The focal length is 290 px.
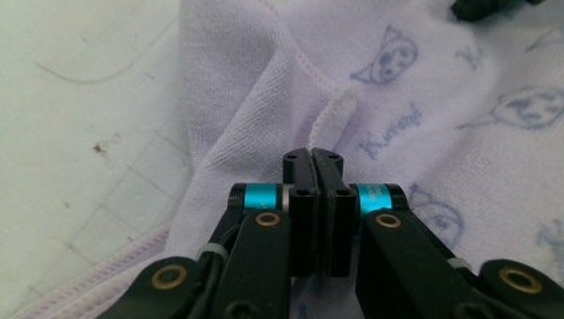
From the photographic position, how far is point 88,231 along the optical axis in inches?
4.75

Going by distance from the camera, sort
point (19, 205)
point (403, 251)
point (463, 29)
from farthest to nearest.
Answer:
point (463, 29)
point (19, 205)
point (403, 251)

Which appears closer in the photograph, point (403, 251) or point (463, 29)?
point (403, 251)

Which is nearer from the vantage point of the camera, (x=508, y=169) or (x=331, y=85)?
(x=508, y=169)

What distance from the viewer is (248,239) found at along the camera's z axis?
6.5 cm

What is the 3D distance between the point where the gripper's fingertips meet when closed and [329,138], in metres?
0.02

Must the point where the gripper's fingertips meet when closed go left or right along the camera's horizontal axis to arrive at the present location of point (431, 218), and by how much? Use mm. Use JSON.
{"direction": "right", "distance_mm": 43}

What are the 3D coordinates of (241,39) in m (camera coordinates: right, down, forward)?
(-0.016, -0.047, 0.112)

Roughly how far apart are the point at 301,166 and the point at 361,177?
0.03m

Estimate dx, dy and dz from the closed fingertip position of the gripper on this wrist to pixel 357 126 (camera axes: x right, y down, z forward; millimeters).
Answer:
(24, -22, 15)

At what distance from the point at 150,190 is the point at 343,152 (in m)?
0.09

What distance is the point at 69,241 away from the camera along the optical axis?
120mm

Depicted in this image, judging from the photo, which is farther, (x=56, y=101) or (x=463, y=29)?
(x=463, y=29)

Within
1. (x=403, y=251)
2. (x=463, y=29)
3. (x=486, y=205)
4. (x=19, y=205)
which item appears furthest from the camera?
(x=463, y=29)

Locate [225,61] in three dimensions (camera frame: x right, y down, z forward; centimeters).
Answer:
(-2.2, -3.9, 11.4)

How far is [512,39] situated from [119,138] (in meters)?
0.20

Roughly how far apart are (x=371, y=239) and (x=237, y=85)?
7.8cm

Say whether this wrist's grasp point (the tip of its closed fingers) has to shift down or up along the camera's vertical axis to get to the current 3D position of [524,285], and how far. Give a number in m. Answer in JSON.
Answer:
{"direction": "down", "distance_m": 0.016}

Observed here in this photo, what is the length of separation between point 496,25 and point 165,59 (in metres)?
0.17

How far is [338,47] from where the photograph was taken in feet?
0.46

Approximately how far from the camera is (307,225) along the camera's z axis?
0.08m

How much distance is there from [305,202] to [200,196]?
0.127 feet

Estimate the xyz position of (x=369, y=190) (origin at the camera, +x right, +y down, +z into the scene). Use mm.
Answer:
(26, 9, 86)

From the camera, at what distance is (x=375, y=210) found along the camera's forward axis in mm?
76

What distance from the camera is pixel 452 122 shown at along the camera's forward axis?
0.13m

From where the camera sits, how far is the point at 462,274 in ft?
0.20

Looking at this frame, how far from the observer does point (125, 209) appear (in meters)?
0.12
